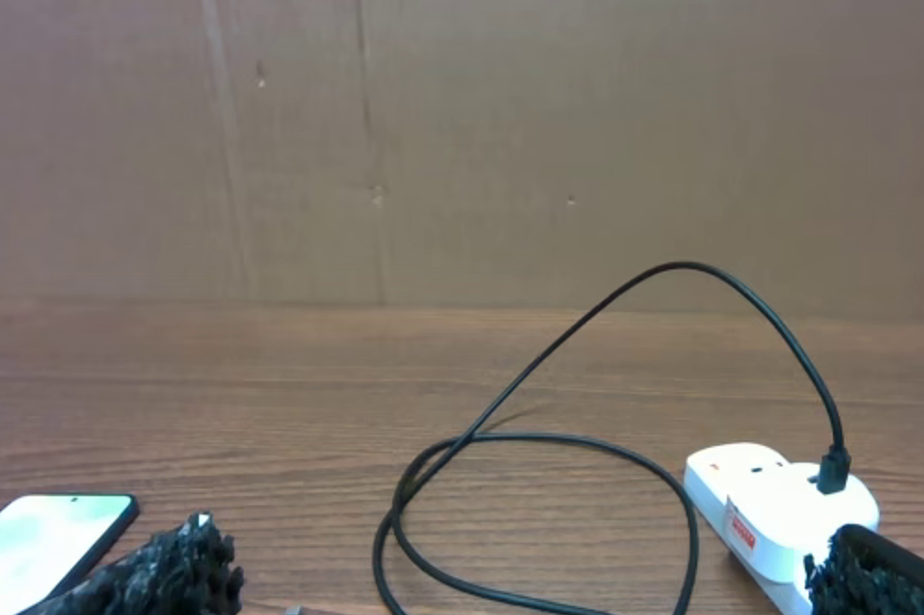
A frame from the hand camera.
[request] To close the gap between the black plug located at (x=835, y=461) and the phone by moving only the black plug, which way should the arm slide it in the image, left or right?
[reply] left
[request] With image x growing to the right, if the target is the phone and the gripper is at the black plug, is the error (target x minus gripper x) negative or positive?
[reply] negative
